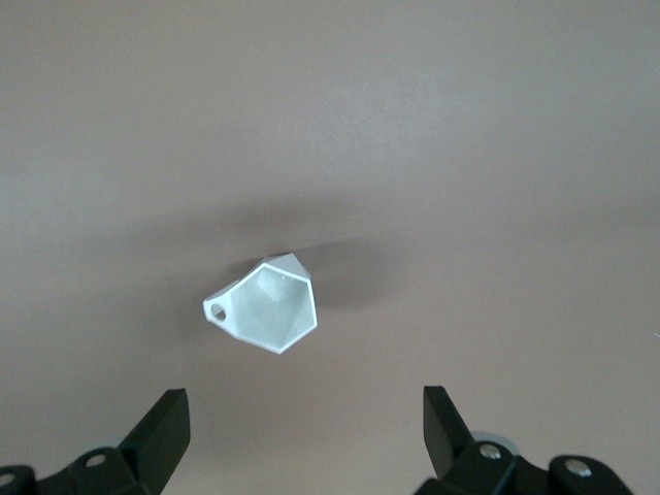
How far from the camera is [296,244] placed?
0.460 metres

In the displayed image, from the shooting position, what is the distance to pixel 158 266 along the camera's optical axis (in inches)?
18.15

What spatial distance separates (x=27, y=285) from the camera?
0.461 meters

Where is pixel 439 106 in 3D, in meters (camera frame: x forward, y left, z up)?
(0.432, -0.116, 0.155)

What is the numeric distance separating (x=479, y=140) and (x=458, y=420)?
381mm

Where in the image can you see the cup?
(270, 305)

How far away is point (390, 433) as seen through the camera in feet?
1.664

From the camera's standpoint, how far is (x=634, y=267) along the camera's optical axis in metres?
0.470

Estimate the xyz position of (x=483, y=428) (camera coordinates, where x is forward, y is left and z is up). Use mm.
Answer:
(508, -193, -230)

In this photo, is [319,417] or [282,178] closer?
[282,178]

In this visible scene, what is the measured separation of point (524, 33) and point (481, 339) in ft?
1.134

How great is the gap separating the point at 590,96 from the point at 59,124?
1.897 ft

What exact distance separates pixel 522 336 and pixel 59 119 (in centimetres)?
58.5

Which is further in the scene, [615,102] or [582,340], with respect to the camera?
[582,340]

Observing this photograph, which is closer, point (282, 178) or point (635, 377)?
point (282, 178)

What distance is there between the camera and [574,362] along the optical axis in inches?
19.40

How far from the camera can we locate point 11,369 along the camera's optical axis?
48.2 centimetres

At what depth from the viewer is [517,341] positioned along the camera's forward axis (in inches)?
19.12
